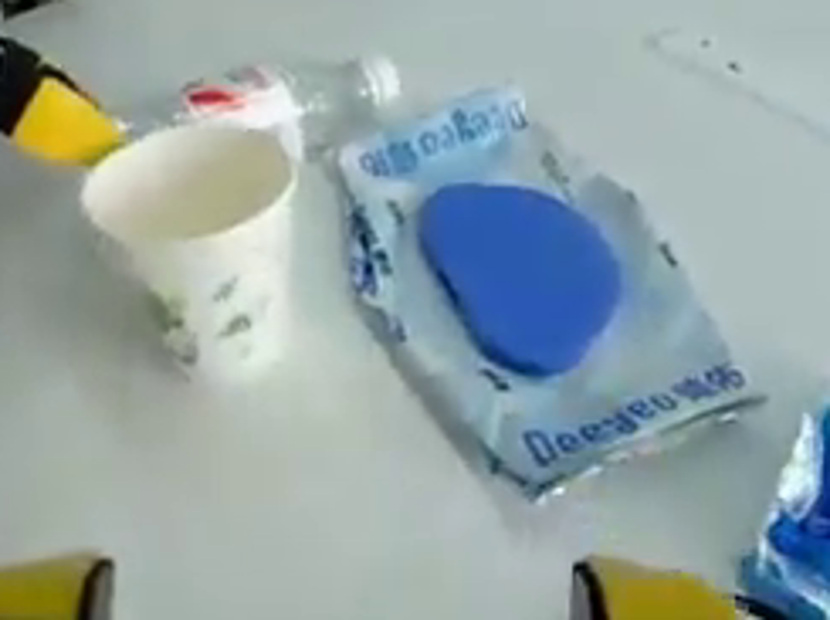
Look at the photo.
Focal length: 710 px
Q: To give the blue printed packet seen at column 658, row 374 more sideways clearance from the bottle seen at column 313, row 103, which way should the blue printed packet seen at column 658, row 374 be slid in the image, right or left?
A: right
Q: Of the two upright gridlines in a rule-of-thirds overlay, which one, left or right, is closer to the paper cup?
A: left
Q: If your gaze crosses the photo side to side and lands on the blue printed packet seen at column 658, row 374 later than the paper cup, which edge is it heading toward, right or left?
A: right
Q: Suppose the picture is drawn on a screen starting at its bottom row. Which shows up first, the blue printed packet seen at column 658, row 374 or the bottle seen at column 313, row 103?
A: the blue printed packet
